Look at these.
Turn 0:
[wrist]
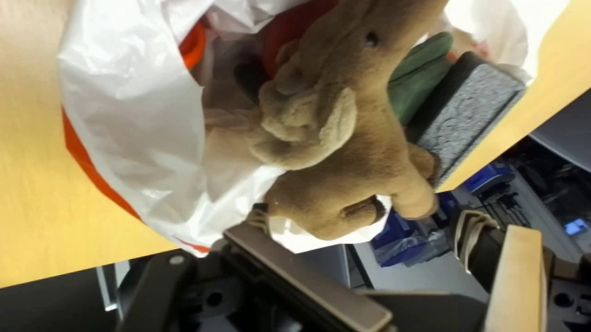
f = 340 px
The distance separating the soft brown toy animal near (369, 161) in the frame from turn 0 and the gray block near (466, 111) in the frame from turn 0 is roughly 11 cm.
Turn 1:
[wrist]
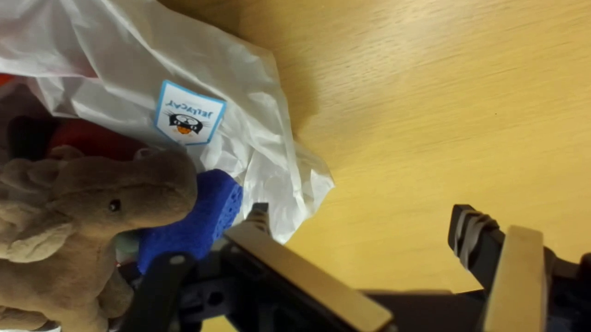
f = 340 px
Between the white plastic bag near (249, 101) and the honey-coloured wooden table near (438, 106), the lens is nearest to the white plastic bag.
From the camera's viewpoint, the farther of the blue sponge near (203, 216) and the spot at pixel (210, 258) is the blue sponge near (203, 216).
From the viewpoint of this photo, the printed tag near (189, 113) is 19 cm away.
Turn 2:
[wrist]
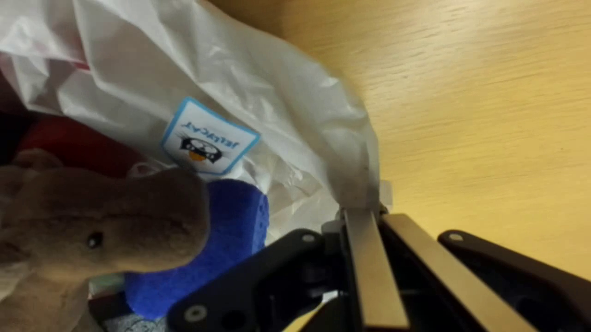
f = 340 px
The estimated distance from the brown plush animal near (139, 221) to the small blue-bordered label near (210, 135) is 4 cm.
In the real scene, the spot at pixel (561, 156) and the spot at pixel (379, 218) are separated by 22 cm, point to point.
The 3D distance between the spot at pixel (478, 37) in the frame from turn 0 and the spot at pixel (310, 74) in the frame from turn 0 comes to 15 cm.
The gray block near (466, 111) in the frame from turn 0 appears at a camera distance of 25 cm.
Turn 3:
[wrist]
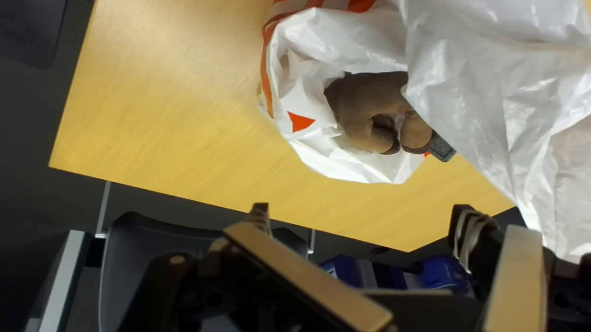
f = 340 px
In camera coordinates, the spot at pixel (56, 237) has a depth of 246 cm.
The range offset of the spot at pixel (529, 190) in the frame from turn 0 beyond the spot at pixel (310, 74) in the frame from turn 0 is 424 cm.
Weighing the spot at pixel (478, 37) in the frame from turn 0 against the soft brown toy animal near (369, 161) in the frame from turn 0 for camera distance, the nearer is the soft brown toy animal near (369, 161) in the frame from turn 0.
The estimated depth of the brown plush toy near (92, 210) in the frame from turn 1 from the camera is 17 cm.
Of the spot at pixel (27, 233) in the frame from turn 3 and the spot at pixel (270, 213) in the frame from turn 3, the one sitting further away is the spot at pixel (27, 233) in the frame from turn 3.
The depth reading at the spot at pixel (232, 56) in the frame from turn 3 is 40 cm.
